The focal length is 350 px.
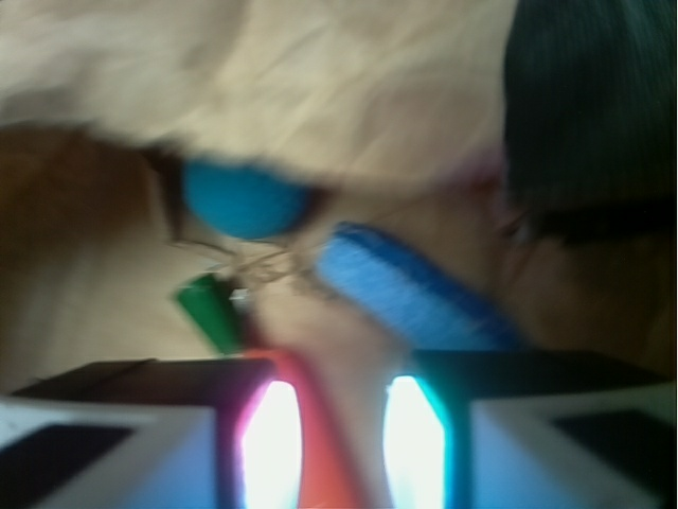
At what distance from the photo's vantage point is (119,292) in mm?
155

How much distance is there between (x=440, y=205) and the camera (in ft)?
0.427

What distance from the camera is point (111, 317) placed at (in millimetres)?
155

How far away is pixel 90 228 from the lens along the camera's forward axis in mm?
156

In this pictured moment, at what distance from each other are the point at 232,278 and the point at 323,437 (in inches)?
2.85

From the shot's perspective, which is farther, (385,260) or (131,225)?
(131,225)

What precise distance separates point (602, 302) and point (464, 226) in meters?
0.051

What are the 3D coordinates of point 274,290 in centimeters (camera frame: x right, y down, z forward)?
(-1.9, 1.2, 14.2)

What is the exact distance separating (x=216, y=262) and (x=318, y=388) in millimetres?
66

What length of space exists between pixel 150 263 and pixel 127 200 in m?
0.032

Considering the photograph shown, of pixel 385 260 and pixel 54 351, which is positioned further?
pixel 54 351

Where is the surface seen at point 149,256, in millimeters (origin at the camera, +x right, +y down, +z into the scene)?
(-77, -2, 154)

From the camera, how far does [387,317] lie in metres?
0.104

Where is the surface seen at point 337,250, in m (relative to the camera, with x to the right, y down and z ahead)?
(0.005, -0.003, 0.107)

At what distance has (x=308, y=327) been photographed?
0.454 feet

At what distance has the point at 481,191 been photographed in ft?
0.412

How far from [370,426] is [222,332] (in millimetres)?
66

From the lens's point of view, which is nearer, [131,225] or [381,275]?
[381,275]

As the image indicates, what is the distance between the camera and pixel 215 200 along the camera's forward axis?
0.120m

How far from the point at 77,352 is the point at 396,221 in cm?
15.6

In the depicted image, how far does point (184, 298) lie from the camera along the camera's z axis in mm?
128
